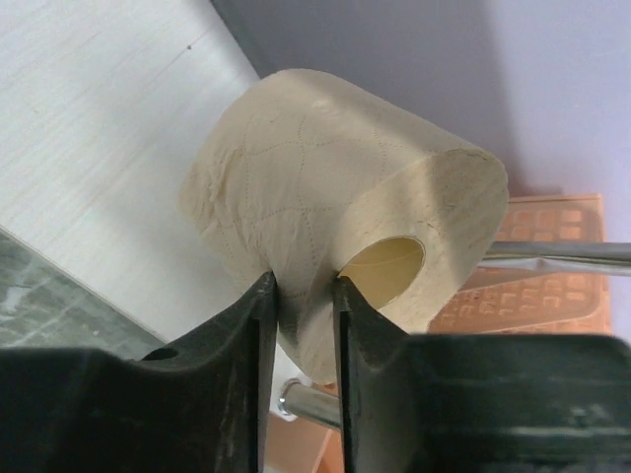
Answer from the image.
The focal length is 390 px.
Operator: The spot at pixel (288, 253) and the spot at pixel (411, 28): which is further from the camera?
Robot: The spot at pixel (411, 28).
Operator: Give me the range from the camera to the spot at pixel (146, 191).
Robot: Approximately 23.8 cm.
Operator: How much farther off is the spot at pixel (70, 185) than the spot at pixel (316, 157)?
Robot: Approximately 7.7 cm.
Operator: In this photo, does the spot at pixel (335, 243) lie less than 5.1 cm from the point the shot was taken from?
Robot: No.
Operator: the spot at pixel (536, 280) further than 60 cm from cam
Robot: No.
